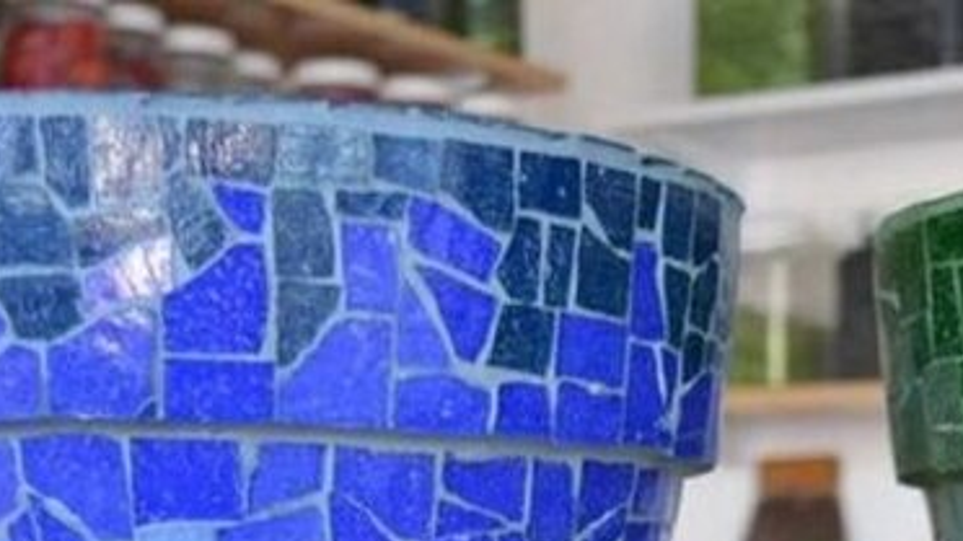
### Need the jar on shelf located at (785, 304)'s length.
Approx. 10.7 cm

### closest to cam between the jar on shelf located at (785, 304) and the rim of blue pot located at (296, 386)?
The rim of blue pot

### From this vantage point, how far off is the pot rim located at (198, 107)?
Approx. 77.0 cm

